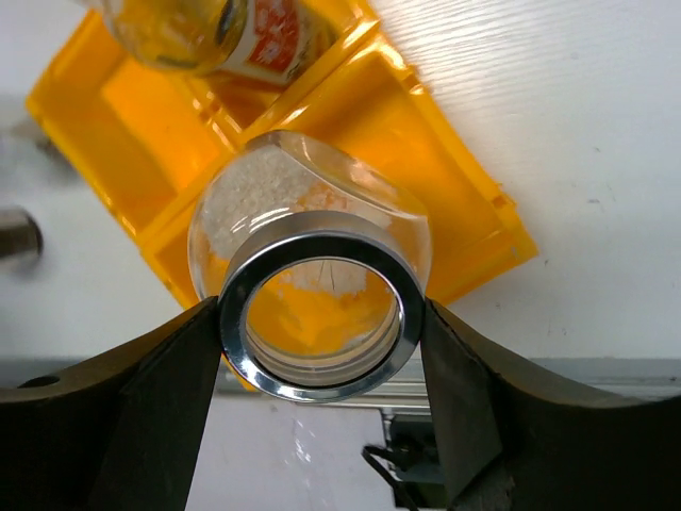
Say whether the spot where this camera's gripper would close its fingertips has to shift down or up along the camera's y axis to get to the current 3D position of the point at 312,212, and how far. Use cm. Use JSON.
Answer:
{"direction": "up", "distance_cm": 3.3}

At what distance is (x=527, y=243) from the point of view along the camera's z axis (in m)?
0.278

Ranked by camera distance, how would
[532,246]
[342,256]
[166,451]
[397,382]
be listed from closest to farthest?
[166,451] → [342,256] → [532,246] → [397,382]

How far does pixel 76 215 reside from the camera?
0.428 meters

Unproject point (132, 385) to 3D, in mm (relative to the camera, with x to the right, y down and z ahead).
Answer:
(-41, 24, 81)

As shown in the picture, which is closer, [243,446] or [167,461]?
[167,461]

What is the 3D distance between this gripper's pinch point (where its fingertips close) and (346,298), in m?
0.009

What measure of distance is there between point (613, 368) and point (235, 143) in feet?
1.140

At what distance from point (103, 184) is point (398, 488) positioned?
0.386 metres

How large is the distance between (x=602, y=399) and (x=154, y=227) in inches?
12.47

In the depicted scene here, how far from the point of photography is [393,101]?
1.044 feet

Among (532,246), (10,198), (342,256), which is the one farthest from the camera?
(10,198)

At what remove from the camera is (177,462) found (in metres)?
0.104

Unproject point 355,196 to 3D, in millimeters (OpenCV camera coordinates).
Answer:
(6, -25, 158)

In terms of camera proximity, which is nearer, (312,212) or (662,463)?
(662,463)

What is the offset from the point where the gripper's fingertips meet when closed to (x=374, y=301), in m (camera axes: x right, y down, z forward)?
(0.018, -0.002, 0.000)

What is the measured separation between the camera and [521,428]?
0.068m

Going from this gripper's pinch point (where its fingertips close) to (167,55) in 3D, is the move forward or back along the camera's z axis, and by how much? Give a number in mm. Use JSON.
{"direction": "forward", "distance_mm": 29}

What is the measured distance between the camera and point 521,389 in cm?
7.1

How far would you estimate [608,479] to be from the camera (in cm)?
5.2

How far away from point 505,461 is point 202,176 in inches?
10.73

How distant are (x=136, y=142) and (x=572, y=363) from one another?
1.401ft

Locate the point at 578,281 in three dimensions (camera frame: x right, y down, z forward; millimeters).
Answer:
(185, 15, 323)

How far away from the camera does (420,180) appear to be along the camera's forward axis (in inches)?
12.91

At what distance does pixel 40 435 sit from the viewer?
0.057 metres

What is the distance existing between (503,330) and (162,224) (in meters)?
0.287

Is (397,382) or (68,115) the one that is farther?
(397,382)
